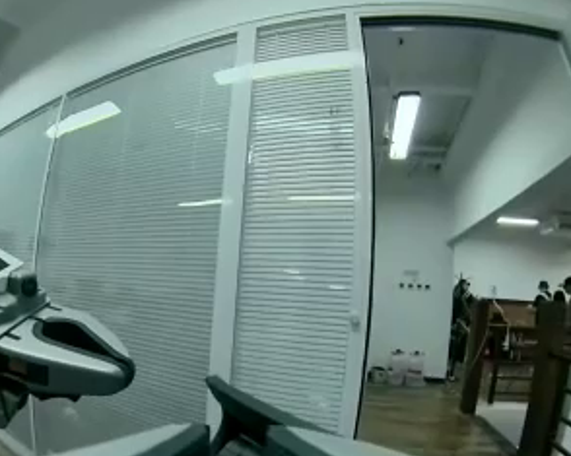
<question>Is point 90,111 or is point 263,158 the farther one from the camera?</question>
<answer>Point 90,111</answer>
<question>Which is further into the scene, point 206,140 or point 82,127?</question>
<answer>Point 82,127</answer>
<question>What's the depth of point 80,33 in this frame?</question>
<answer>1.78 m</answer>
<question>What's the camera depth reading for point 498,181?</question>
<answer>3.00 m</answer>
